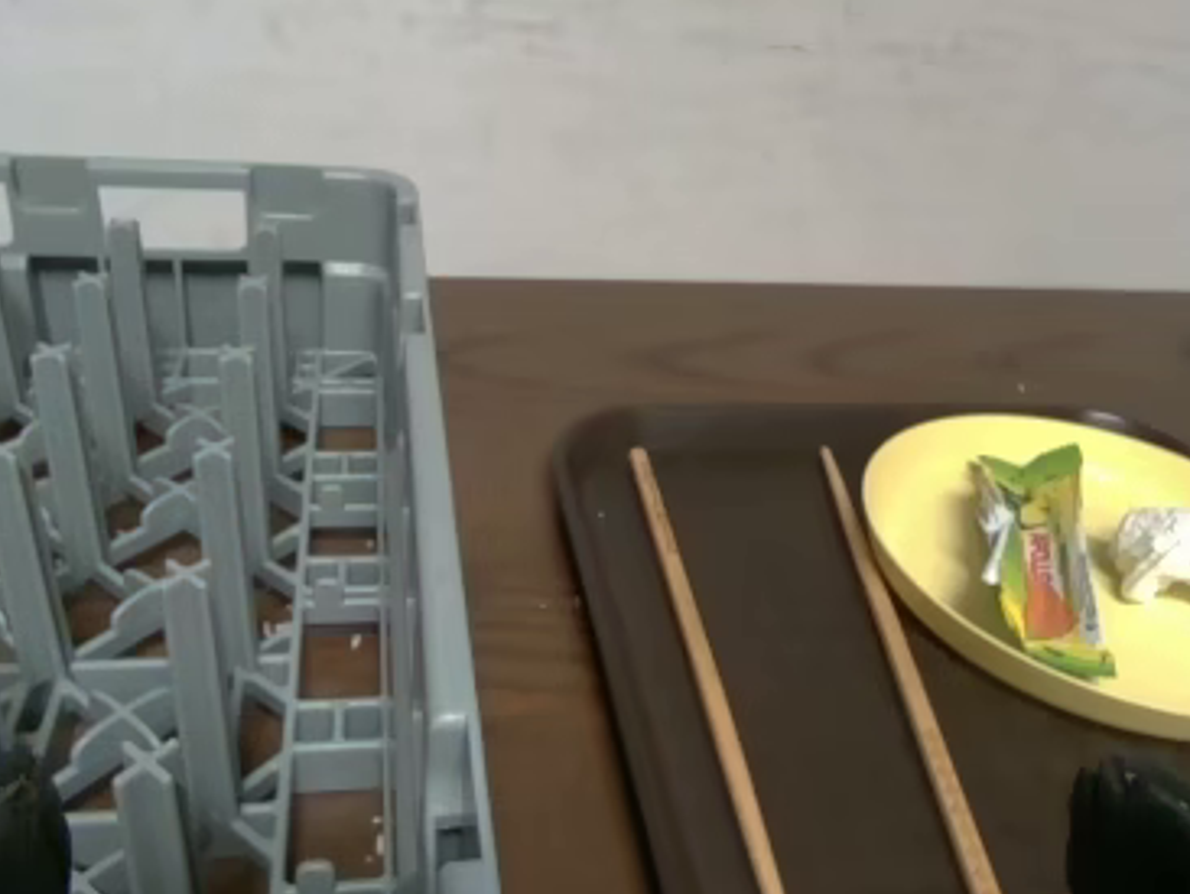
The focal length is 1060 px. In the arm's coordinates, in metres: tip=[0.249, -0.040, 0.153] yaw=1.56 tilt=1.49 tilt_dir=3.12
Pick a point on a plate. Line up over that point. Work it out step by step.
Plate: at (1126, 580)
Going straight down, the gripper lands: below the picture
Gap right in the picture ≈ 0.226 m
Gap up in the picture ≈ 0.247 m
Picture right, in the arm's axes = (cos(yaw), sin(yaw)) = (cos(1.56), sin(1.56)) = (0.011, 1.000)
Picture up, in the arm's axes = (-sin(yaw), cos(yaw)) = (-1.000, 0.011)
Move = gap right × picture right + gap up × picture up = 0.226 × (0.011, 1.000) + 0.247 × (-1.000, 0.011) = (-0.245, 0.229) m
Target = tip + move = (0.249, -0.040) + (-0.245, 0.229) = (0.004, 0.189) m
Length of the move = √((-0.245)² + 0.229²) = 0.335 m
Lined up already (within 0.02 m)? 0.335 ≥ 0.02, so no
